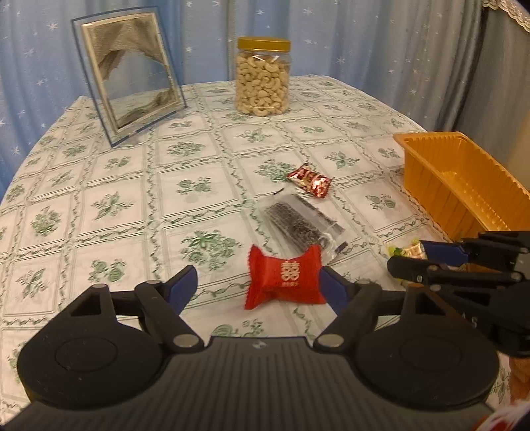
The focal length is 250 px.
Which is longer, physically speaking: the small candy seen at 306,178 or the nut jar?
The nut jar.

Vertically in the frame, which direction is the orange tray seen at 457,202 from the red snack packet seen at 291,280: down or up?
Up.

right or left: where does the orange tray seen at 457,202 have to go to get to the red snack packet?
Left.

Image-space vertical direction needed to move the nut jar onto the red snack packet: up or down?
Down.

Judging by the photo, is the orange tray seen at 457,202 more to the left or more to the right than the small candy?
Right.

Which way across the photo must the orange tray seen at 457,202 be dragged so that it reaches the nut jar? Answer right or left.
Left.

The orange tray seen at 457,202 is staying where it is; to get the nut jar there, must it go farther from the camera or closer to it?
Closer.

